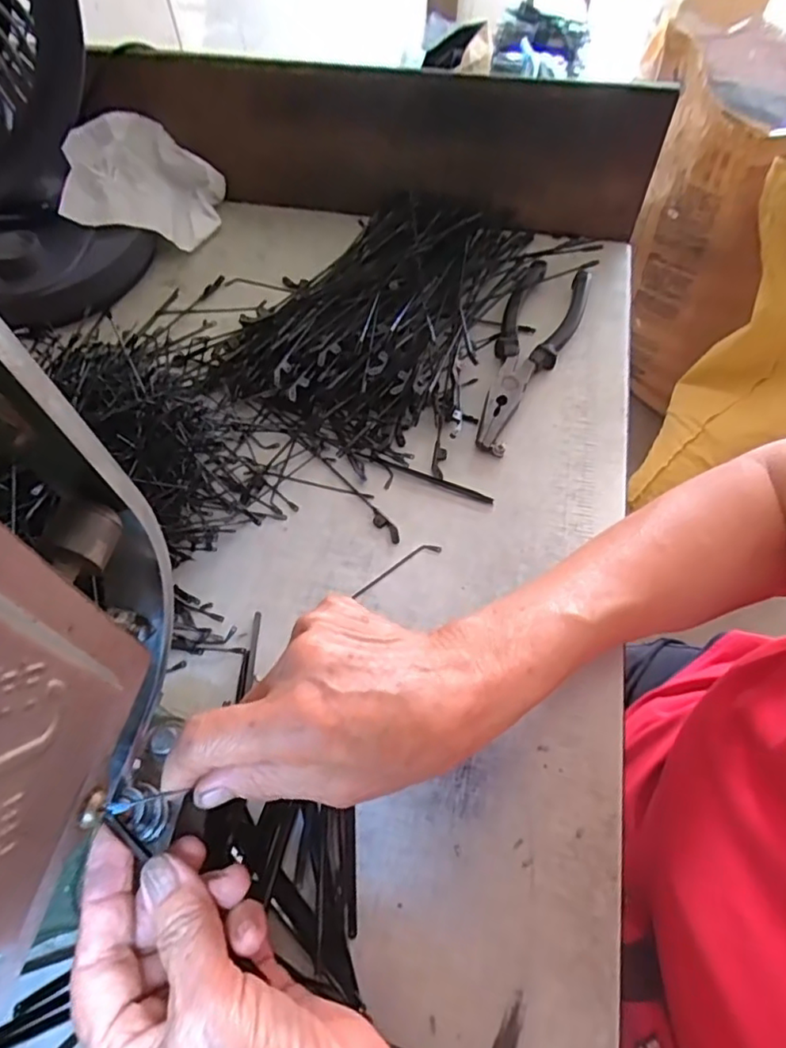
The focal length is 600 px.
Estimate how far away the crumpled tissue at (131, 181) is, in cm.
49.4
